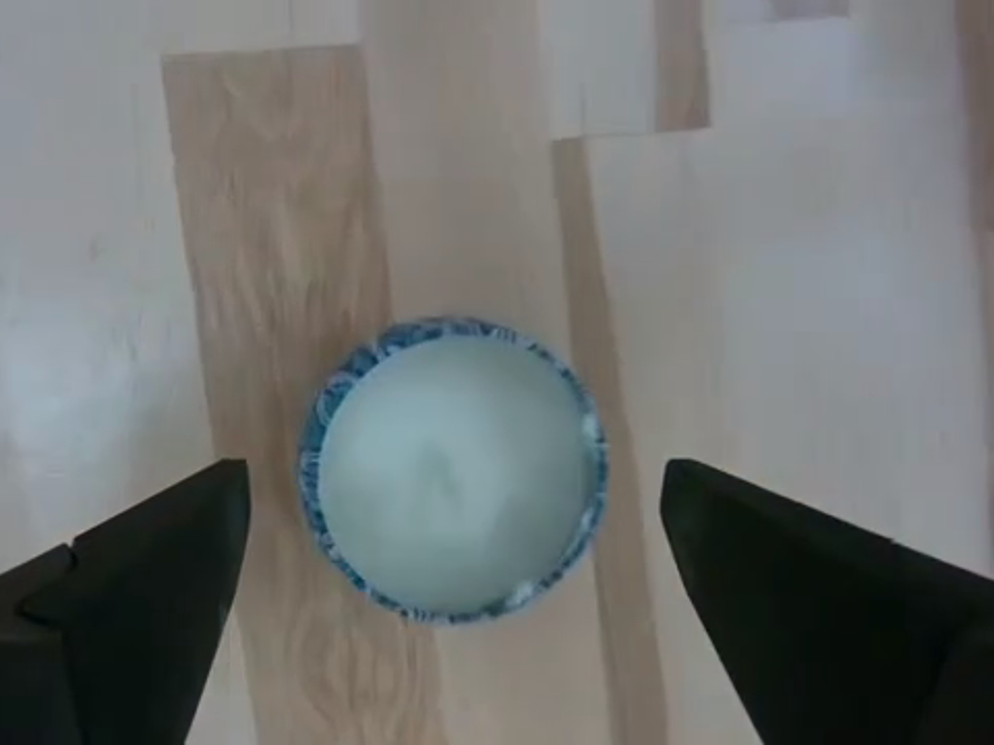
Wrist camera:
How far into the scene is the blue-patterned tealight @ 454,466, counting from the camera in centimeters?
13.3 cm
